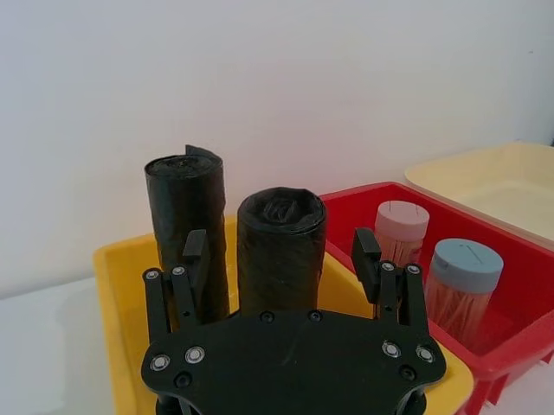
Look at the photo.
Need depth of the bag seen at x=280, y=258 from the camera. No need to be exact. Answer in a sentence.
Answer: The depth is 6 in.
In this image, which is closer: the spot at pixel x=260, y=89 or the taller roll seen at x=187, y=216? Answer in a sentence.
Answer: The taller roll seen at x=187, y=216 is nearer the lens.
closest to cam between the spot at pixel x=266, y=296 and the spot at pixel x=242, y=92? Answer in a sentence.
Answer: It looks like the spot at pixel x=266, y=296 is nearer.
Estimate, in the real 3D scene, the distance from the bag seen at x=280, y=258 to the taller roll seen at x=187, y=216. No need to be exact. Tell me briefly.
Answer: Best guess: 3 in.
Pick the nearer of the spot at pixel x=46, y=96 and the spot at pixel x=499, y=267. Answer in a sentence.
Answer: The spot at pixel x=499, y=267 is in front.
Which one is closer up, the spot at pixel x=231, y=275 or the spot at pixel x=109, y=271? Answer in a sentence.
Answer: It looks like the spot at pixel x=109, y=271 is nearer.
